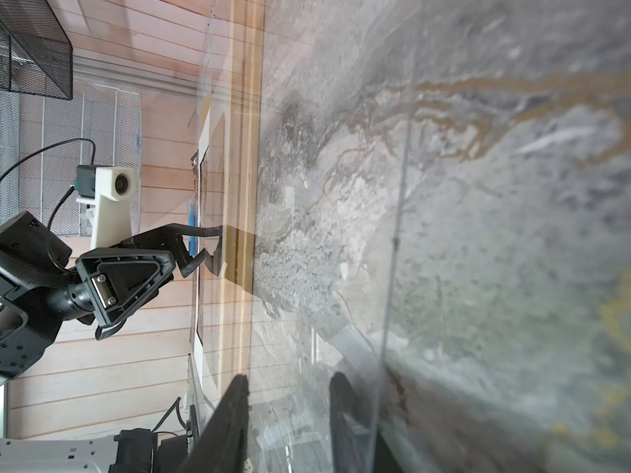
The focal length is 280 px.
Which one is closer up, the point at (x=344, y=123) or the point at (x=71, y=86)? That's the point at (x=344, y=123).
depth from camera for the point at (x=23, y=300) I'd estimate 10.6 in.
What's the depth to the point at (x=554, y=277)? Looks like 2.0 in.
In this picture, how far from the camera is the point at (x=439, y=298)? 2.7 in or so.
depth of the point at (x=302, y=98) That's 5.3 in.
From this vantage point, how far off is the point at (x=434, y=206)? Depth: 2.8 in.
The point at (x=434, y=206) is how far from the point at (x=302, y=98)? About 3.6 in, straight-line.
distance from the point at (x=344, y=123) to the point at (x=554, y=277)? Approximately 3.0 in.
